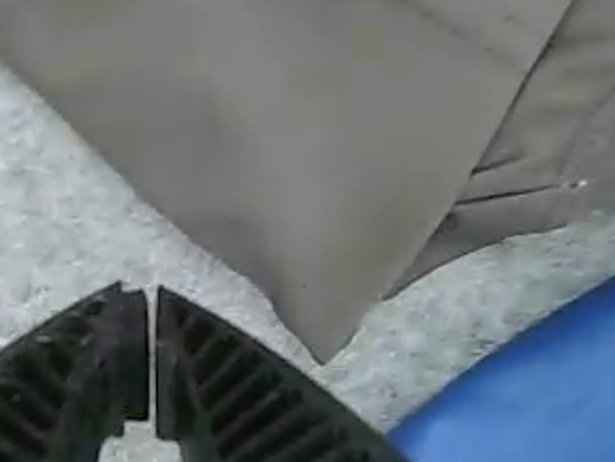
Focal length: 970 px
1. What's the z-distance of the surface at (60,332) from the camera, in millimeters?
Approximately 119 mm.
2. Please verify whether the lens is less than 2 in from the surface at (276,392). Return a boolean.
false
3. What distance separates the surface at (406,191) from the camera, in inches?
Depth: 8.2 in.
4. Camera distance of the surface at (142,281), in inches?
8.3 in, roughly.
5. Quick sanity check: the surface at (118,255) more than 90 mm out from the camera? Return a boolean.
true
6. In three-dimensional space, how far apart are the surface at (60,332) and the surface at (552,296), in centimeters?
Close to 13.5 cm.
